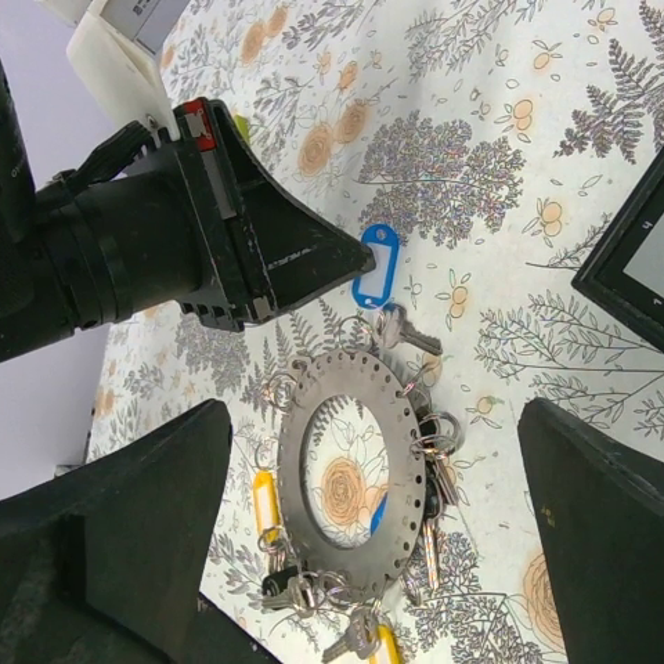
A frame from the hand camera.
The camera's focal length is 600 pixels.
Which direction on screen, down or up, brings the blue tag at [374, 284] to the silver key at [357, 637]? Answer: Down.
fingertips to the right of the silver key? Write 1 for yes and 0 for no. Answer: 1
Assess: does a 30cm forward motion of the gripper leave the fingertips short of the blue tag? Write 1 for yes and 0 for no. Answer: 0
